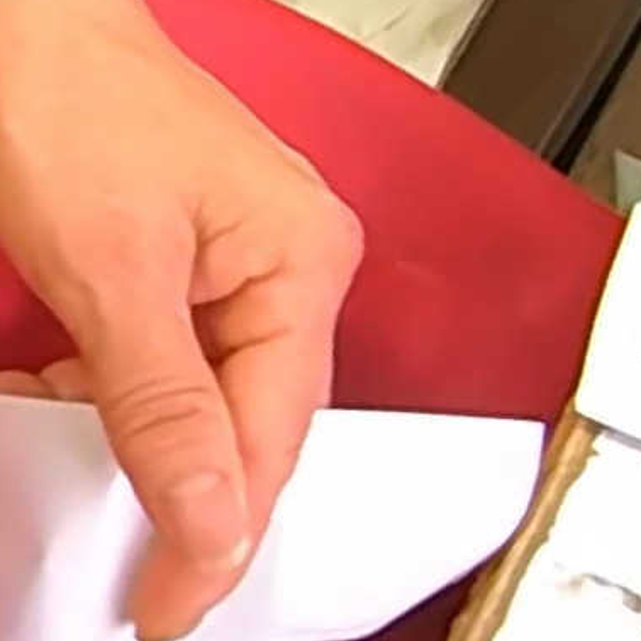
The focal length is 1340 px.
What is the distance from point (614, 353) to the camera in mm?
296

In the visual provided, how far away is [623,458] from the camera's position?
0.30 metres

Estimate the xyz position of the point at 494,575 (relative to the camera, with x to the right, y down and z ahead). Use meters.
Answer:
(0.039, 0.058, 0.305)

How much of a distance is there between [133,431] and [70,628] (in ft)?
0.16

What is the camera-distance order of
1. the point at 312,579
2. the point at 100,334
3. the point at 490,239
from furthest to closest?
the point at 490,239
the point at 312,579
the point at 100,334

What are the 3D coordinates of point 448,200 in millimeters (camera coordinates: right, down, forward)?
(37, -34, 392)

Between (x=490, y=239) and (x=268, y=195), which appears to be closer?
(x=268, y=195)

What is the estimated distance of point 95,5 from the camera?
25.5cm

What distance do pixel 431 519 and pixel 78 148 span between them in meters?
0.11

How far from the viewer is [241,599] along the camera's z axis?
0.920ft

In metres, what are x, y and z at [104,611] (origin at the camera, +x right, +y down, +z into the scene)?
(-0.044, 0.059, 0.267)

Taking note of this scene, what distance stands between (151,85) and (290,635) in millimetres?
119

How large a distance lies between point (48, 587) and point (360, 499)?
69 mm

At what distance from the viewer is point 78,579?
262 mm

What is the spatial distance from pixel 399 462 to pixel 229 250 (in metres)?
0.07

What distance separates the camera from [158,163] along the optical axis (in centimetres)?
24.4

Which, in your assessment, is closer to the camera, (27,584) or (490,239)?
(27,584)

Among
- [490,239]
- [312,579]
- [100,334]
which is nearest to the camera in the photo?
[100,334]

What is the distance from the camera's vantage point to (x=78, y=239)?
0.778ft

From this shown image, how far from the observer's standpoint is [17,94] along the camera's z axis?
9.60 inches

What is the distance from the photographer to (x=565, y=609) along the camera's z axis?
0.30 meters

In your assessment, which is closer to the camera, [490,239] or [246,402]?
[246,402]
